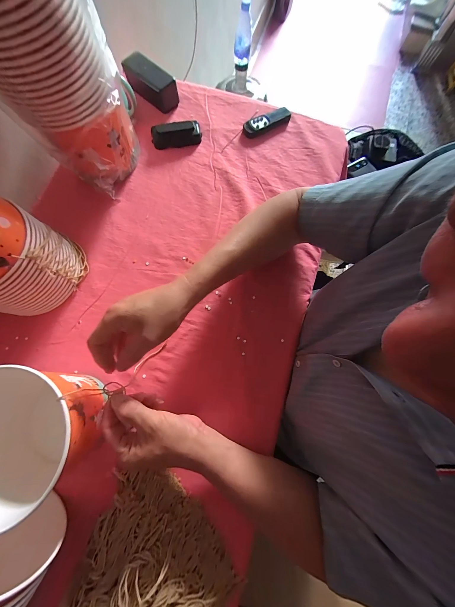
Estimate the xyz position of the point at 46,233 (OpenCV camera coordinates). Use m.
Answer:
(-0.300, -0.116, 0.367)

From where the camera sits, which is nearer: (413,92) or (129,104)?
(129,104)

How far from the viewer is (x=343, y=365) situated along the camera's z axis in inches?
11.23

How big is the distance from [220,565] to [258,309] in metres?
0.38

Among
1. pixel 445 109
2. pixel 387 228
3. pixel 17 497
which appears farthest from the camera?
pixel 445 109

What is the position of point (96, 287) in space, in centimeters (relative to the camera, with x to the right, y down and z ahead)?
(-25.0, -3.0, 42.2)

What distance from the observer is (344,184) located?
0.999ft

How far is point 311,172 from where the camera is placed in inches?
19.45

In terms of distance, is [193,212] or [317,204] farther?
[193,212]

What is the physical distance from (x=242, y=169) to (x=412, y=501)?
56.9 cm

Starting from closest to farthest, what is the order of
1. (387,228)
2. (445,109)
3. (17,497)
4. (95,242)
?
1. (387,228)
2. (17,497)
3. (95,242)
4. (445,109)

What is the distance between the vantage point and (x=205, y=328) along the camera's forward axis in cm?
40.5

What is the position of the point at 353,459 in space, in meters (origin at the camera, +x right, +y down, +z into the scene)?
(0.141, 0.175, 0.249)

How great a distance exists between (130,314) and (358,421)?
288 mm

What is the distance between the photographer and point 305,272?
0.43 metres

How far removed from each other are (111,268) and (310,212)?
0.37 m

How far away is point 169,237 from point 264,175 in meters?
0.25

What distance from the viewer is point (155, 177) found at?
479 mm

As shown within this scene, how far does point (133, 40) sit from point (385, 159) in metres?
0.92

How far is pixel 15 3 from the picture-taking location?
9.20 inches

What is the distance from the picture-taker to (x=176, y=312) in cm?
27.8

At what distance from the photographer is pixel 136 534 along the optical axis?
29.9 centimetres

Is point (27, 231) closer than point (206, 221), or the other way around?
point (27, 231)
